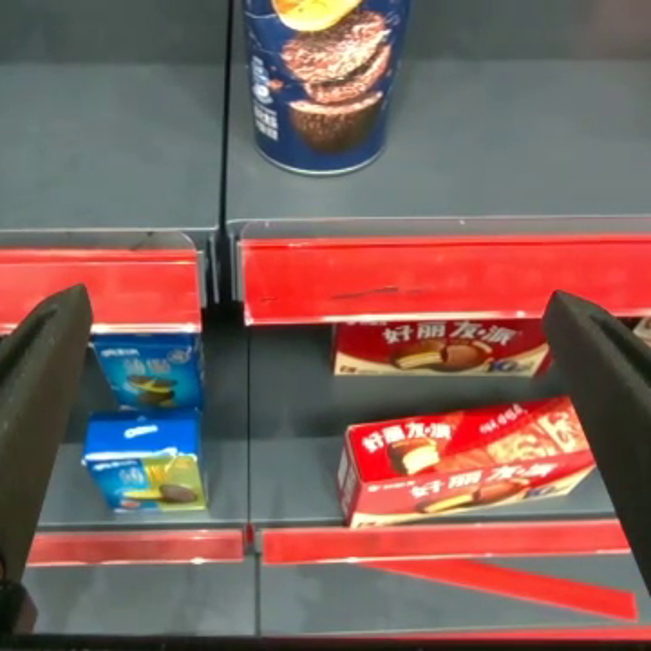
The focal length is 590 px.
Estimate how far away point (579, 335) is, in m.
0.112
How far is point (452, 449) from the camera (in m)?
0.500
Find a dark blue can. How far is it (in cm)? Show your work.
Pixel: (326, 80)
Edges: (252, 87), (391, 87)
Size in pixels = 391 − 252 = 139 px
True size ≈ 6.1 cm
Depth = focal length × true size / size in pixels = 590 × 6.1 / 139 = 25.9 cm
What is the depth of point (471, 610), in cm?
63.9
